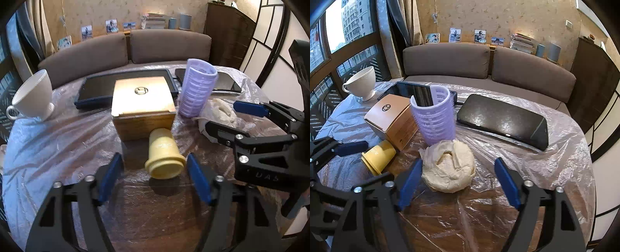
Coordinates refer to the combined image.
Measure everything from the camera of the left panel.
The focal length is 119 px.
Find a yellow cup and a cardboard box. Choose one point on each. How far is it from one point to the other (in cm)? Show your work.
Yellow cup: pixel (163, 155), depth: about 9.1 cm
Cardboard box: pixel (142, 104), depth: about 10.4 cm
Offset across the image: about 4.6 cm
Depth offset = 10.4 - 9.1 = 1.3 cm
Total distance = sqrt(offset across the image^2 + depth offset^2) = sqrt(4.6^2 + 1.3^2) = 4.8 cm
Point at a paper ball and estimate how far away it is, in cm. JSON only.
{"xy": [219, 114], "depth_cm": 13.1}
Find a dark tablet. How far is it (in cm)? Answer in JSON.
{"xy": [108, 85], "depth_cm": 16.8}
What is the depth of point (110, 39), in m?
0.781
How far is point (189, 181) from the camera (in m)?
0.110
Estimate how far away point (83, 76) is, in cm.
92.3
